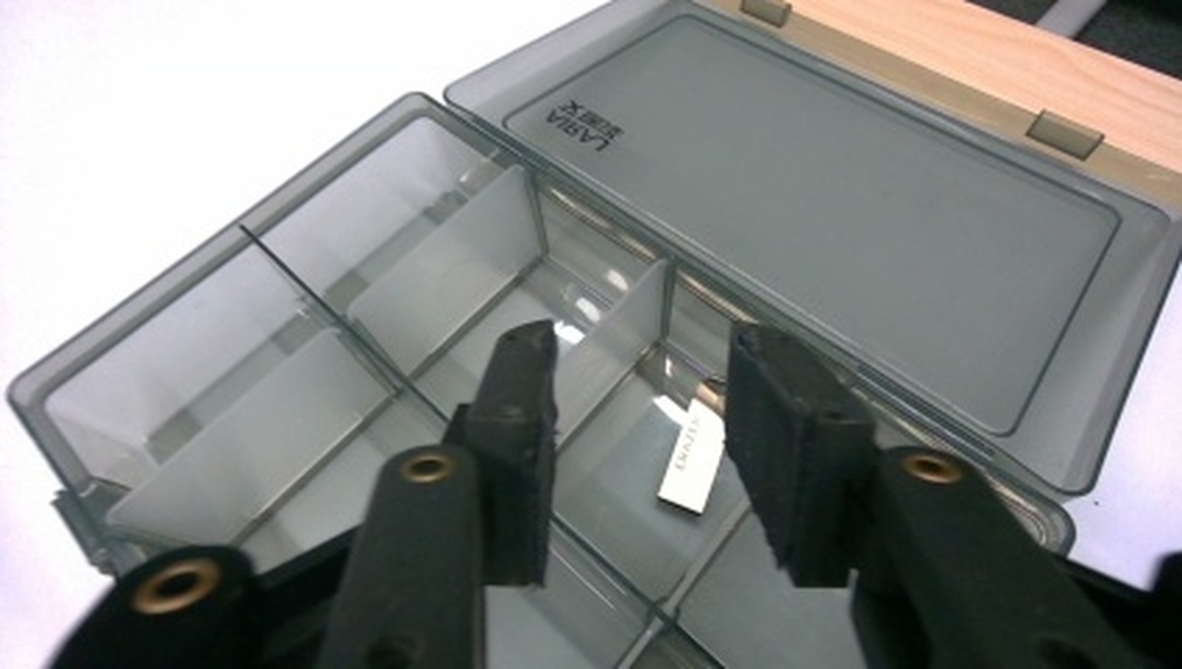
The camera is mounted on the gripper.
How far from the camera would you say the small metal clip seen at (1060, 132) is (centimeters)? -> approx. 19.7 cm
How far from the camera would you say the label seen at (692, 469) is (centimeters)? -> approx. 15.9 cm
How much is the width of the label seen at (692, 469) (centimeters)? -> approx. 1.2 cm
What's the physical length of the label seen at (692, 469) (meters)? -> approx. 0.027 m
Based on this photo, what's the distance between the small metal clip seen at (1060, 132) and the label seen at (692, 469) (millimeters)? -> approx. 167 mm
